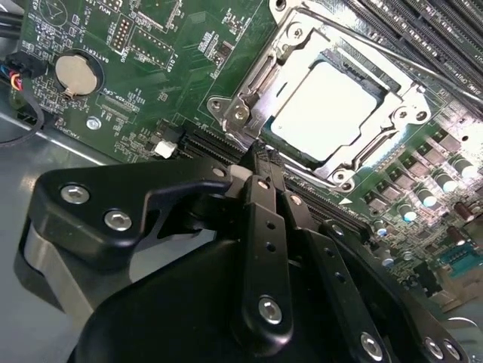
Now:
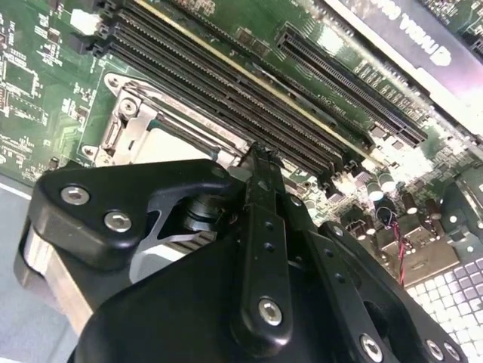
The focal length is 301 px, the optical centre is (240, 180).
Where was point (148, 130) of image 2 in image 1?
[310, 68]
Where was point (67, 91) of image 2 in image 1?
[213, 21]
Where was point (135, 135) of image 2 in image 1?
[290, 76]
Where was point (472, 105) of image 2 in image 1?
out of view
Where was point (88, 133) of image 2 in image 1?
[222, 80]
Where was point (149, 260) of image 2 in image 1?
hidden
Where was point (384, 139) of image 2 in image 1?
out of view
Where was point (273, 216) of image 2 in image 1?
on the gripper
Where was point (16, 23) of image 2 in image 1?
out of view
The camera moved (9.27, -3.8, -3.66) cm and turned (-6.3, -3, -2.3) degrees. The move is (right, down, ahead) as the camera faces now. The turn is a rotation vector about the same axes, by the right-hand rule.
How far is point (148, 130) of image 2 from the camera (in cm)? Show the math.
In image 1: (310, 68)
Lens distortion: small
Without the rotation = (310, 68) rotated by (6.3, 3, 2.3) degrees = (336, 30)
Parallax in x = 336 - 148 = 188 px
Pixels from centre = 336 - 240 = 96 px
Depth = (focal length · move right - pixels from centre · move ahead) / parallax = (301 · 9.27 - 96 · (-3.66)) / 188 = (2790.27 - (-351.36)) / 188 = 3141.63 / 188 = 16.7 cm
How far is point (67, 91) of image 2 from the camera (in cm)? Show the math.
In image 1: (213, 21)
Lens distortion: small
Without the rotation = (213, 21) rotated by (6.3, 3, 2.3) degrees = (235, -24)
Parallax in x = 235 - 67 = 168 px
Pixels from centre = 235 - 240 = -5 px
Depth = (focal length · move right - pixels from centre · move ahead) / parallax = (301 · 9.27 - (-5) · (-3.66)) / 168 = (2790.27 - 18.3) / 168 = 2771.97 / 168 = 16.5 cm
